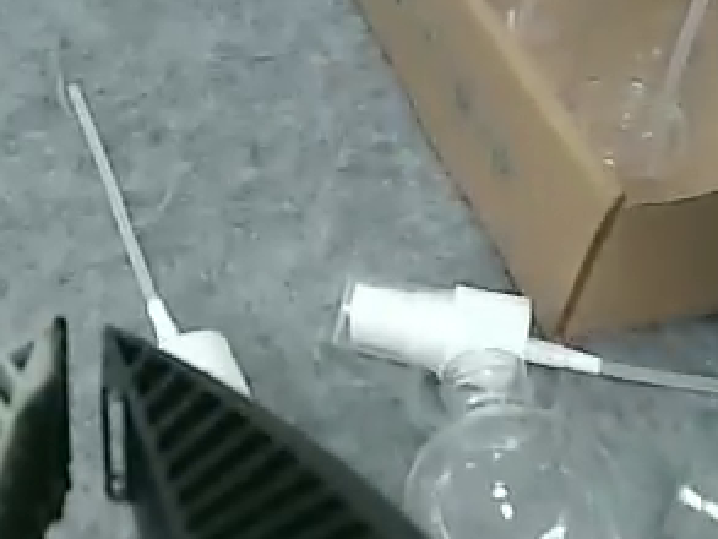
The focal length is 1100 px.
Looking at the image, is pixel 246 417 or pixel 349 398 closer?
pixel 246 417

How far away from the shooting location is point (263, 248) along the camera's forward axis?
309 millimetres

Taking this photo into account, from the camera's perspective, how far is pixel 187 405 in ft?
0.382

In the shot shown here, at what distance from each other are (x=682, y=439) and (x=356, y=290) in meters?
0.082

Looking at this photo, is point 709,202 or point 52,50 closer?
point 709,202

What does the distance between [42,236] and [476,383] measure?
4.96 inches

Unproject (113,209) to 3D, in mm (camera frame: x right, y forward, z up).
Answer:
(-70, 314, 17)

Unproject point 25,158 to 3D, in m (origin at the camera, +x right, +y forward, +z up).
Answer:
(-0.100, 0.323, 0.033)

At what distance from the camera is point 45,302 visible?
29.0cm

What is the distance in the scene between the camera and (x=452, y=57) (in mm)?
317

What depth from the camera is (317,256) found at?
1.017 ft

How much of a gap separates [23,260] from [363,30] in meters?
0.146

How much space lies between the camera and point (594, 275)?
0.887ft

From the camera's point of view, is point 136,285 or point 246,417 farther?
point 136,285

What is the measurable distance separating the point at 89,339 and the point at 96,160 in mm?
65

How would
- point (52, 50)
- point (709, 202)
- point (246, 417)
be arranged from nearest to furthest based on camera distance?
1. point (246, 417)
2. point (709, 202)
3. point (52, 50)

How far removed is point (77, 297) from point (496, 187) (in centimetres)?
11.7

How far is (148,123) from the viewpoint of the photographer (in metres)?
0.337

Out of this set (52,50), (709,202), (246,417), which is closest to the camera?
(246,417)

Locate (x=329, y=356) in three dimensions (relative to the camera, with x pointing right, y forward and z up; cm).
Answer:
(-0.8, 29.0, -2.2)

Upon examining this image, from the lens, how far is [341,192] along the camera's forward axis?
0.326 m

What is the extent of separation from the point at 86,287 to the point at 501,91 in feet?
0.398

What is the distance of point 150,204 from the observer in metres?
0.316
